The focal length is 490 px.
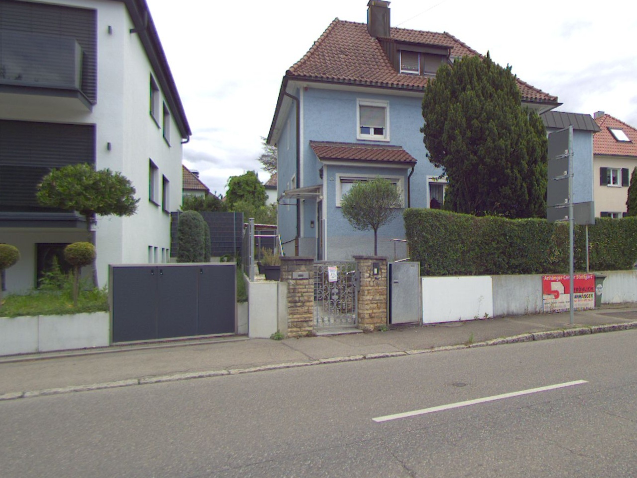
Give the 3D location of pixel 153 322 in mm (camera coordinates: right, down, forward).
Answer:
(-2714, 1340, 8510)

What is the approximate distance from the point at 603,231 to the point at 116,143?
1356 cm

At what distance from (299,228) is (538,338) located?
1070 cm

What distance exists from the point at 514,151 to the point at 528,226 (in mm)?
2528

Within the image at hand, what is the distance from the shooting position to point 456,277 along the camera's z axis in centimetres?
1060

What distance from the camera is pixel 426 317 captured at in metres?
10.2

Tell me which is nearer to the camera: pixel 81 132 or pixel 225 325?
pixel 225 325

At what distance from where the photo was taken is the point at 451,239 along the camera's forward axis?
10.7 m

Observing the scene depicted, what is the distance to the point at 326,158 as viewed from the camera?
16.5m

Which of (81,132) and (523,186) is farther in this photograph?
(523,186)

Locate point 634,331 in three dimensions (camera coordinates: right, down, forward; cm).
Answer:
(622, 175, 896)

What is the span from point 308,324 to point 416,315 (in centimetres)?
244

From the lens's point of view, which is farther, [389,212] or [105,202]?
[389,212]

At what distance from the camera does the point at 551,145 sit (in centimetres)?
1060

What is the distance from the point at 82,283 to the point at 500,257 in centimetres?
932

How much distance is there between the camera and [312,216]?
1793cm

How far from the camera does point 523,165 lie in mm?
13770

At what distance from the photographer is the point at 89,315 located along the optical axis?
8.15 metres

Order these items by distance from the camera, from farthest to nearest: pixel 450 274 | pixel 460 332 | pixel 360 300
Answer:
pixel 450 274 > pixel 360 300 > pixel 460 332

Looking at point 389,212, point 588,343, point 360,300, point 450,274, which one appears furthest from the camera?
point 389,212

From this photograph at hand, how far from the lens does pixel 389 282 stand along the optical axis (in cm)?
974

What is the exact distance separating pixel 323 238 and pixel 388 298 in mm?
7089

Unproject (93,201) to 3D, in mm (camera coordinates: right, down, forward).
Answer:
(-4106, -658, 9596)
